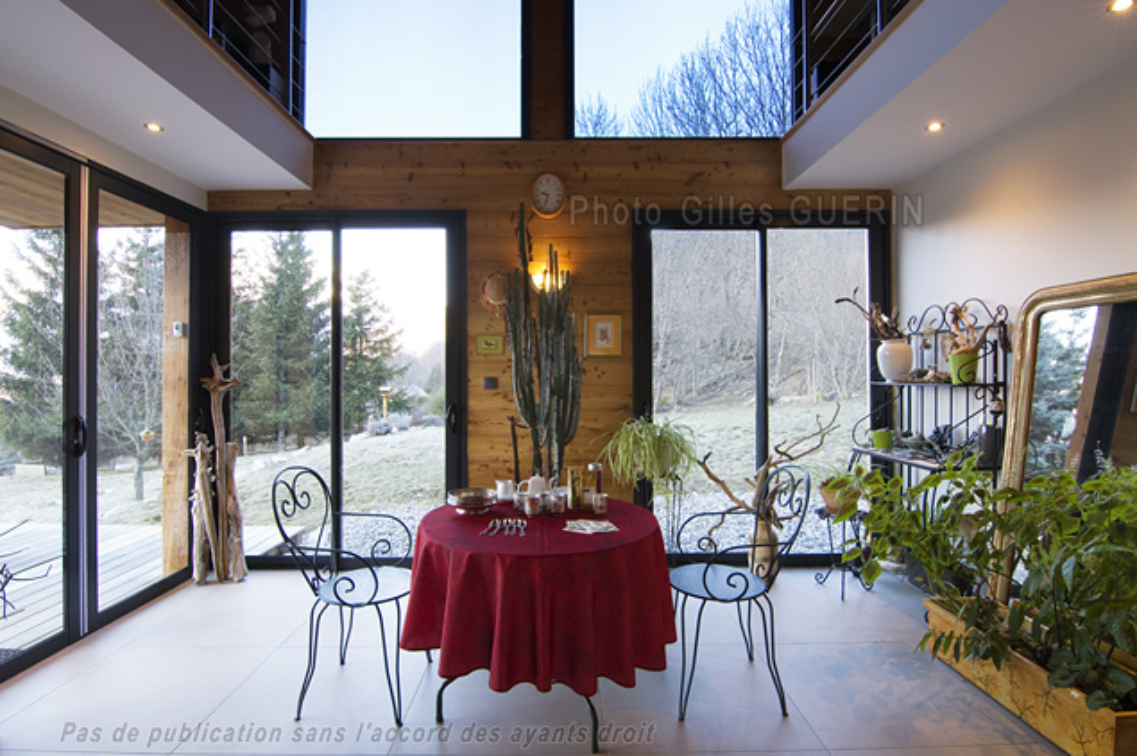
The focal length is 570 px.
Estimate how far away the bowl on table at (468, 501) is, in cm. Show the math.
Edges: (446, 501), (496, 501)
Actual size ≈ 22.1 cm
Size in the image = 496 - 446 = 50 px
Distance from the camera = focal length * actual size / size in the image = 570 * 22.1 / 50 = 251.9 cm
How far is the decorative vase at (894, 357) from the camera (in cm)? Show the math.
Edges: (894, 338), (894, 382)
Actual size ≈ 25.6 cm
Size in the image = 382 - 338 = 44 px
Distance from the camera = focal length * actual size / size in the image = 570 * 25.6 / 44 = 331.6 cm
